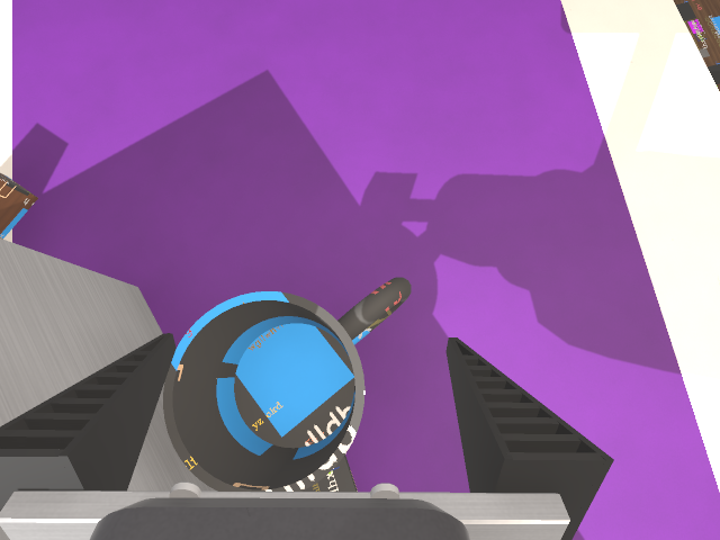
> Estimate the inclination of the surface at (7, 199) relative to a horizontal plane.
~90°
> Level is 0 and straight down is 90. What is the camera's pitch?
~78°
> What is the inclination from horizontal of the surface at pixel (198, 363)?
~89°
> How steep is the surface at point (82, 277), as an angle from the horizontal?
~90°
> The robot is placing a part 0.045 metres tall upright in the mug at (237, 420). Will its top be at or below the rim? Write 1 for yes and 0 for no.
1
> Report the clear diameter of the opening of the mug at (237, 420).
~0.066 metres
